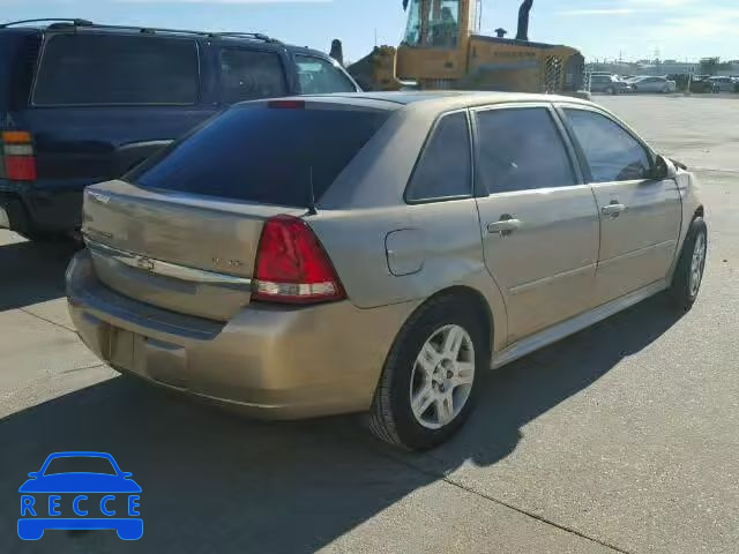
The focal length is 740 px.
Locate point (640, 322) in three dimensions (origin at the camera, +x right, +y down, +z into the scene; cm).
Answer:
(192, 32, 528)

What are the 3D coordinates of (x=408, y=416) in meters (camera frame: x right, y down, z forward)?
(0.17, 0.60, 3.21)

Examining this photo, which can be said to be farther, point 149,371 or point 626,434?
point 626,434

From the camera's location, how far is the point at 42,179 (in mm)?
5605

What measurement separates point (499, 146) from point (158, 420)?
2182 millimetres

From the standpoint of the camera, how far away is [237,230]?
288 centimetres

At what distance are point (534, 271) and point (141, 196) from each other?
6.35 feet

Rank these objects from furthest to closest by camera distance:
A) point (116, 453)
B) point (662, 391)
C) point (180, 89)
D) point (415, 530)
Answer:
point (180, 89), point (662, 391), point (116, 453), point (415, 530)

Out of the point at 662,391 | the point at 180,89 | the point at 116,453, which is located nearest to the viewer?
the point at 116,453

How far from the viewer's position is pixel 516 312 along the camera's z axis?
12.2ft

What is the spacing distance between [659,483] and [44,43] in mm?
5271

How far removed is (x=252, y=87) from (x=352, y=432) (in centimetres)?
479

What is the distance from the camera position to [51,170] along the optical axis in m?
5.64

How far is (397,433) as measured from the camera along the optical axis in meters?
3.21

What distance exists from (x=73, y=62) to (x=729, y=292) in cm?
560

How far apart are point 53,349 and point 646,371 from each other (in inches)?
140

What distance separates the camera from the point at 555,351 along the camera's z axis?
467 cm

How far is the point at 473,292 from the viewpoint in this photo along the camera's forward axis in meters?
3.44

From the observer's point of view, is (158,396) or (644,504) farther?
(158,396)

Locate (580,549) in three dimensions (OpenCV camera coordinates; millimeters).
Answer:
(768, 996, 2707)

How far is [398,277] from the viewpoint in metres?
3.04

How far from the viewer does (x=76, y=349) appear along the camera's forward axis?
14.8 ft

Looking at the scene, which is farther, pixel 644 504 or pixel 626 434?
pixel 626 434
